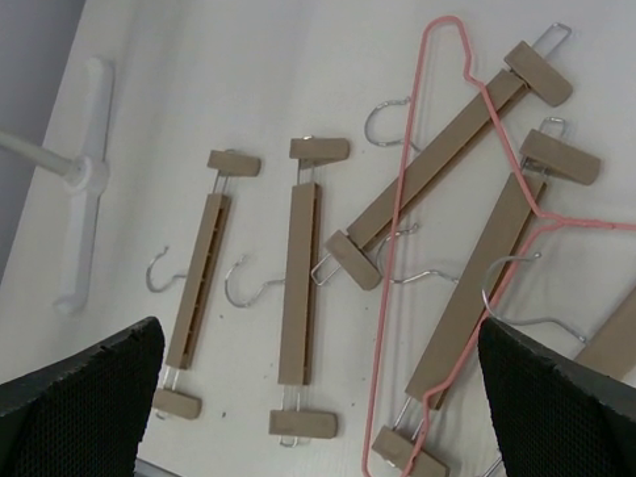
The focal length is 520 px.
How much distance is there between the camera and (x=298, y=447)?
0.437 m

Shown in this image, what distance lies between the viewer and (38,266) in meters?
0.737

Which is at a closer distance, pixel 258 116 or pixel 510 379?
pixel 510 379

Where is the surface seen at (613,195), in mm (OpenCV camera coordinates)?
(210, -31, 359)

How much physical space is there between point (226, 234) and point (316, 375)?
18.8 centimetres

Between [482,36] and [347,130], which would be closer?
[482,36]

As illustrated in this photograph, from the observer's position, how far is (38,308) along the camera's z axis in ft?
2.326

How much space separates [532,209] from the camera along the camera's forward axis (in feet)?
1.212

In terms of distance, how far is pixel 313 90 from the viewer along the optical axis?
542 mm

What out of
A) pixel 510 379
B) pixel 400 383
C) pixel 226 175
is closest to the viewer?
pixel 510 379

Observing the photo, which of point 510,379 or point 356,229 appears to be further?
point 356,229

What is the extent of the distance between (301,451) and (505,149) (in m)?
0.300

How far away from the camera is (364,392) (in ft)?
1.374

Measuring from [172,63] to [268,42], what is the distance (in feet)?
0.537

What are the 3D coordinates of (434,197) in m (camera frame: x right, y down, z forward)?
(0.098, -0.034, 0.434)

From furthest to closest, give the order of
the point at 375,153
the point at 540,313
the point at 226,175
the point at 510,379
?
the point at 226,175 > the point at 375,153 > the point at 540,313 > the point at 510,379

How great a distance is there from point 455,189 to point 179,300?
1.042ft

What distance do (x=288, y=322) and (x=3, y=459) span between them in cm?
38.9

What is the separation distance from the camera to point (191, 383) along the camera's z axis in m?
0.522

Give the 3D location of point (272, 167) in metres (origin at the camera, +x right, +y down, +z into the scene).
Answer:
(-0.047, -0.074, 0.543)

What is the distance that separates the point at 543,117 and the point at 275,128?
0.272m

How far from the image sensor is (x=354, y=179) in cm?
48.3

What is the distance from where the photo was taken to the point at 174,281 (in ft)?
1.891
